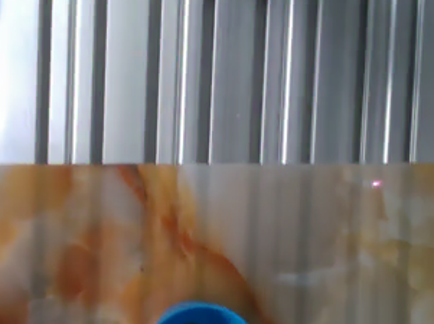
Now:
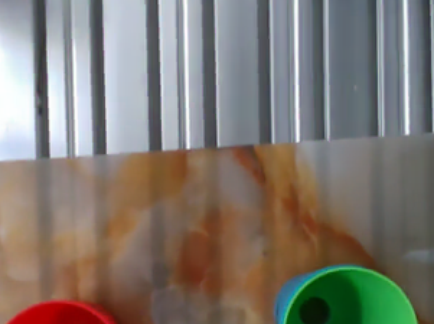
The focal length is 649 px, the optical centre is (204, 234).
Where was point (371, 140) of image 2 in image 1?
[250, 167]
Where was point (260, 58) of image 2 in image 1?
[148, 81]
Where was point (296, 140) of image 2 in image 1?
[179, 161]
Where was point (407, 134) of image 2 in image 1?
[284, 163]
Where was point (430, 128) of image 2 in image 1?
[307, 159]
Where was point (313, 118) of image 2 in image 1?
[196, 141]
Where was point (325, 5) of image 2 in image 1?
[213, 34]
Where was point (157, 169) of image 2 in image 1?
[42, 181]
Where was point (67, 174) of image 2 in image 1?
out of view
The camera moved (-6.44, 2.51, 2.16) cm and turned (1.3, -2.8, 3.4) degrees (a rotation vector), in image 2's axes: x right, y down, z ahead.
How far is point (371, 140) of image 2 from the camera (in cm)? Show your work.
Match in image 1: (250, 167)
Lens distortion: small
With the camera's turn undone = (250, 167) rotated by (-1.3, 2.8, -3.4) degrees = (278, 178)
Disparity in x = 278 - 371 = -93 px
Pixels from centre = 278 - 204 = 74 px
Depth = (focal length × move right - pixels from centre × move ahead) / disparity = (649 × (-6.44) - 74 × 2.16) / (-93) = (-4179.56 - 159.84) / (-93) = -4339.4 / (-93) = 46.7 cm
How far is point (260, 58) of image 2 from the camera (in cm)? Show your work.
Match in image 1: (148, 81)
Lens distortion: small
With the camera's turn undone = (148, 81) rotated by (-1.3, 2.8, -3.4) degrees = (172, 100)
Disparity in x = 172 - 260 = -88 px
Pixels from centre = 172 - 204 = -32 px
Depth = (focal length × move right - pixels from centre × move ahead) / disparity = (649 × (-6.44) - (-32) × 2.16) / (-88) = (-4179.56 - (-69.12)) / (-88) = -4110.44 / (-88) = 46.7 cm
